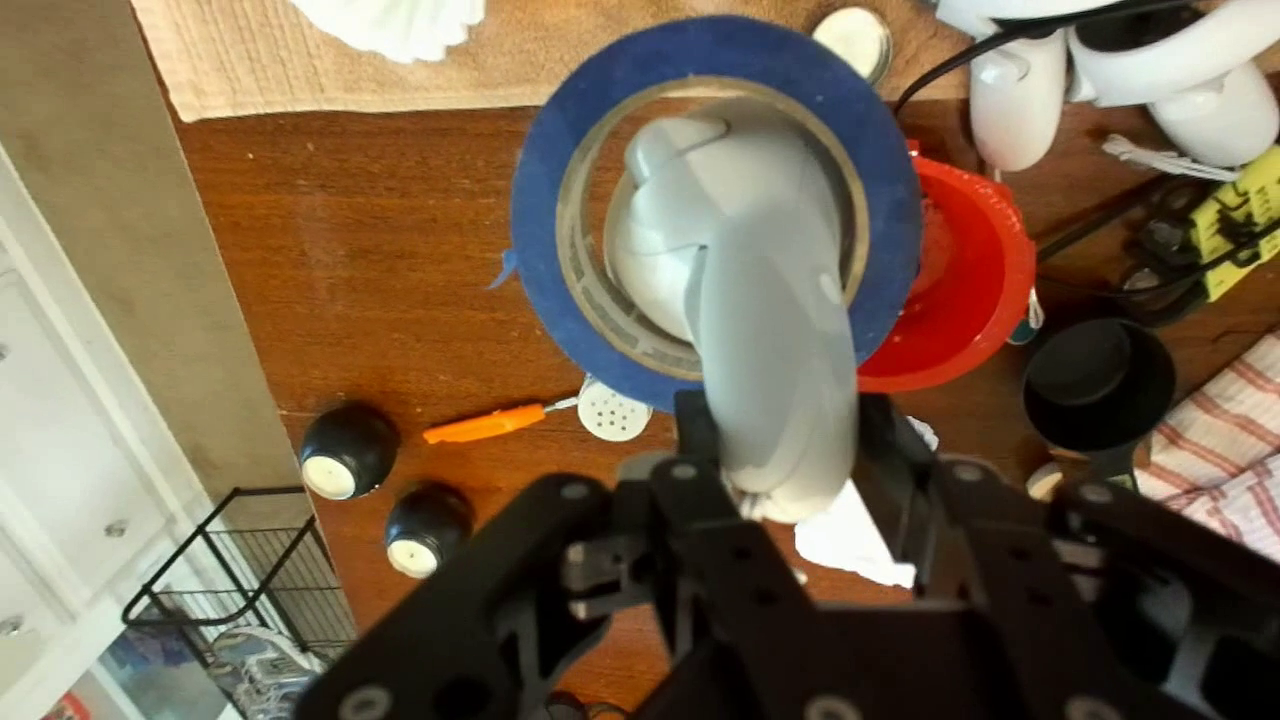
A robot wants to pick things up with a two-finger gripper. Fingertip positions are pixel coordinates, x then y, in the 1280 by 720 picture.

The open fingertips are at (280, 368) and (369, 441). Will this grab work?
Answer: No

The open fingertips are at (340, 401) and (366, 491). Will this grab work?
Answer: Yes

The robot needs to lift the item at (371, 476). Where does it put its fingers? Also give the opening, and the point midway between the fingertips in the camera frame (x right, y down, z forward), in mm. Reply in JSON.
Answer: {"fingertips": [[301, 414], [400, 480]], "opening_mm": 87, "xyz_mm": [-222, 65, 553]}

